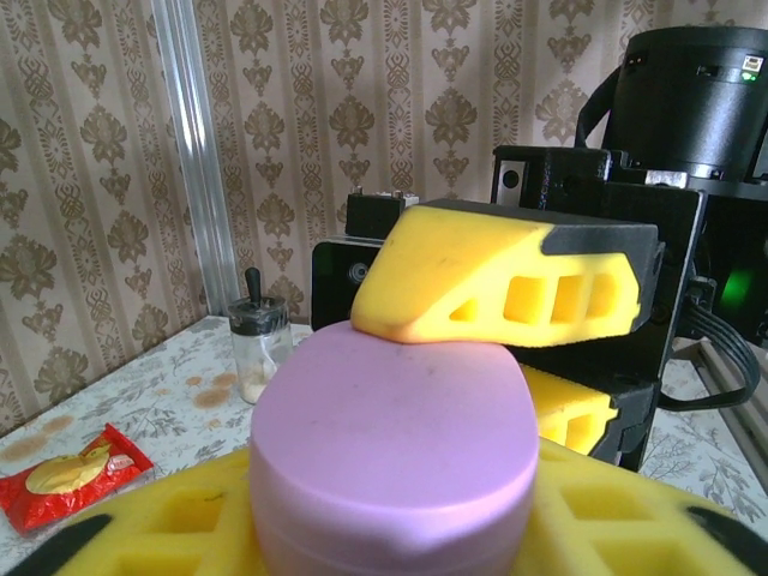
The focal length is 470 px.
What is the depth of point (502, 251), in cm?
8.5
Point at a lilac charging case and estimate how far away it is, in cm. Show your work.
Pixel: (396, 450)
Endpoints: (250, 449), (537, 449)
Apparent size = 537 - 250 = 287 px
Actual size ≈ 3.6 cm
Depth = focal length × actual size / apparent size = 470 × 3.6 / 287 = 5.9 cm
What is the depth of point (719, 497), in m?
0.363
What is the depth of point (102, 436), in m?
0.451
